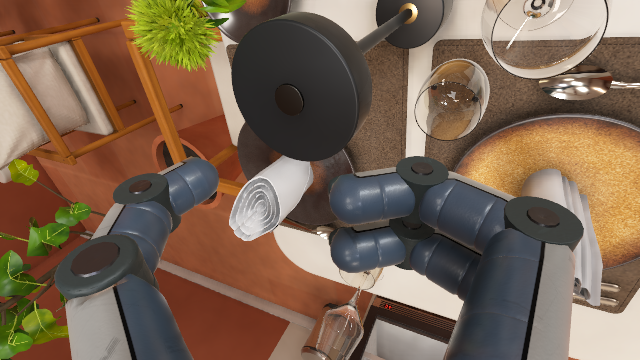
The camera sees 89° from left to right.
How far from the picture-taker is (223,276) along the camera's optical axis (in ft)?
9.514

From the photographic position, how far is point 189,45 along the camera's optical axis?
6.22 inches

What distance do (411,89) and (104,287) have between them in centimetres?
47.5

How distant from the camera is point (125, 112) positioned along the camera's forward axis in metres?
2.170

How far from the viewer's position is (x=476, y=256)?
0.282 feet

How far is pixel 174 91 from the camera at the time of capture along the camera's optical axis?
1.840m

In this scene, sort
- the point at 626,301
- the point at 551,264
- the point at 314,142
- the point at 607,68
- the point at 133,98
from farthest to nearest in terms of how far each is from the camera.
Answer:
the point at 133,98
the point at 626,301
the point at 607,68
the point at 314,142
the point at 551,264

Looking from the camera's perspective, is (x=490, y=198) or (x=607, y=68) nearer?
(x=490, y=198)

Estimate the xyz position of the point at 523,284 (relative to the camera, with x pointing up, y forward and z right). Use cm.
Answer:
(-1.8, 5.5, 3.5)

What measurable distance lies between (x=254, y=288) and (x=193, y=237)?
67.1 centimetres

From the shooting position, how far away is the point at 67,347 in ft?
8.654

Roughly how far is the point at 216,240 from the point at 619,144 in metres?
2.552

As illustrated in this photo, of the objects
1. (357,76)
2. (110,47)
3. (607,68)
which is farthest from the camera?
(110,47)

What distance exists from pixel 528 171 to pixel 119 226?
513 mm

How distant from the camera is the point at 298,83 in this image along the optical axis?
0.559ft

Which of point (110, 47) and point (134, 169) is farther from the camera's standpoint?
point (134, 169)

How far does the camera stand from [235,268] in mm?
2710

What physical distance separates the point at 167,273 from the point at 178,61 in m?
3.467

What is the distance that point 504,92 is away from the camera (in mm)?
425

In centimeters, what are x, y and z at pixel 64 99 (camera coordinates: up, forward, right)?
(34.3, 138.8, -109.0)

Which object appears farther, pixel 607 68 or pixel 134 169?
pixel 134 169

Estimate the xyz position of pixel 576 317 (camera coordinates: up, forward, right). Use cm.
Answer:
(-24.2, 57.2, 45.1)
